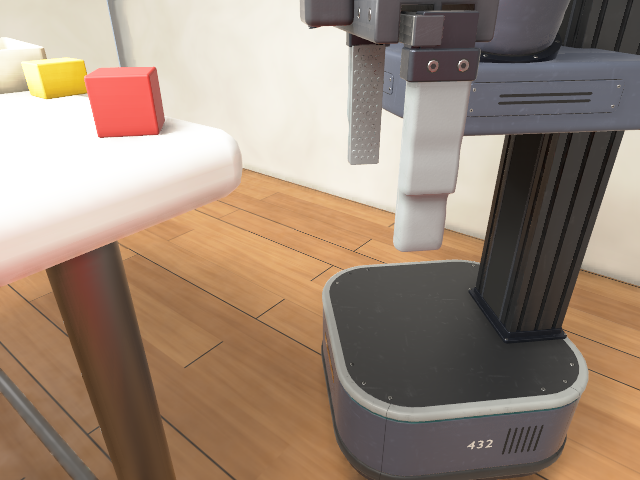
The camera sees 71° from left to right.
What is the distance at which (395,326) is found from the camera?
36.74 inches

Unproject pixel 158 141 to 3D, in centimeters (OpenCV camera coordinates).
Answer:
(-12.0, -7.3, 33.3)

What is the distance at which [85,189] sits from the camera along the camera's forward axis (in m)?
0.28

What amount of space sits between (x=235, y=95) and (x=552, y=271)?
6.417 feet

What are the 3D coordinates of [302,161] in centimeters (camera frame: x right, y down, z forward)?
(-8.8, -39.4, 225.2)

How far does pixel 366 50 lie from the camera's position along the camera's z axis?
0.887 ft

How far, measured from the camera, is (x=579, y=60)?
0.51 meters

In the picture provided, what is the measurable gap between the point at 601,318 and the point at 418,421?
0.92m

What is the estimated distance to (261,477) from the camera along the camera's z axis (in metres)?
0.91

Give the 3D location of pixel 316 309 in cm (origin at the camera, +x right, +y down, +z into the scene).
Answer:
(-1.1, 21.6, 139.6)

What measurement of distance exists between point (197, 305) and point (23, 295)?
584 mm

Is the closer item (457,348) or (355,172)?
(457,348)

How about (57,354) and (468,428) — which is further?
(57,354)

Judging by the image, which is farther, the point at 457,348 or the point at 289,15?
the point at 289,15

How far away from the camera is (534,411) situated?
0.77m

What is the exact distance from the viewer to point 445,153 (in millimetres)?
175

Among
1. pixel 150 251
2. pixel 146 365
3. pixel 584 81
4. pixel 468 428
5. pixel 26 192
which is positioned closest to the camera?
pixel 26 192

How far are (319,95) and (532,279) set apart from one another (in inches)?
57.38

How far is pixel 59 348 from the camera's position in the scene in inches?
48.91

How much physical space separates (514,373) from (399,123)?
1248 millimetres

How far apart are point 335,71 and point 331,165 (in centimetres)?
42.6

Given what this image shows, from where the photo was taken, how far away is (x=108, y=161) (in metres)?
0.30

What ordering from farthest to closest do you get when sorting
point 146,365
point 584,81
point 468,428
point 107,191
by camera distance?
point 468,428 → point 584,81 → point 146,365 → point 107,191
